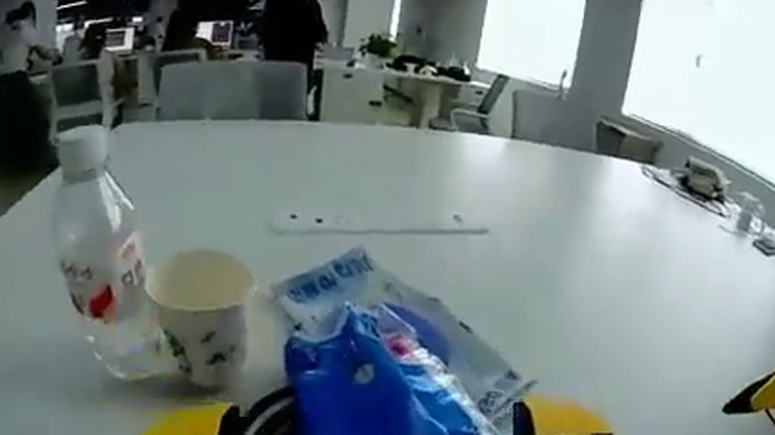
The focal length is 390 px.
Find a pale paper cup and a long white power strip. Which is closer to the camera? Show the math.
Pale paper cup: at (197, 288), depth ≈ 22.7 cm
Long white power strip: at (286, 222), depth ≈ 46.4 cm
Depths: 22.7 < 46.4
Closer: pale paper cup
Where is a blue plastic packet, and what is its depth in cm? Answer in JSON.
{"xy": [392, 423], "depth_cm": 18.5}
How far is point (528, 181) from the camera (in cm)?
76.5
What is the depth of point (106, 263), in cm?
17.9
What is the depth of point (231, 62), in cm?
94.5
